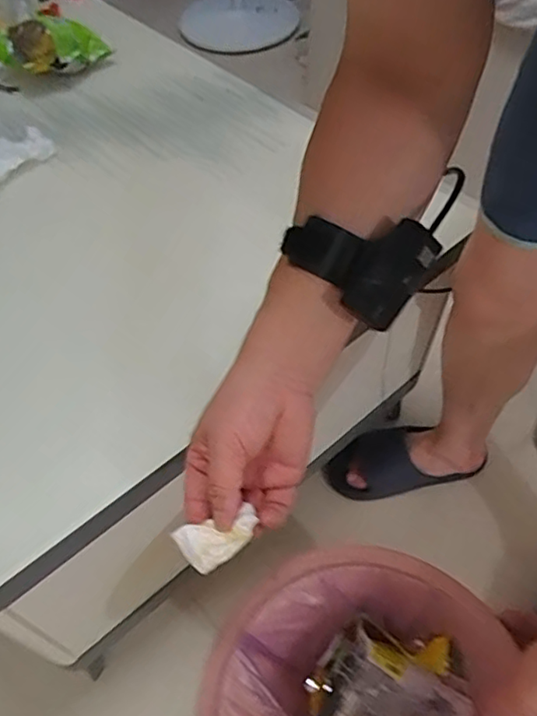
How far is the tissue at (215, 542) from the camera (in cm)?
39.5
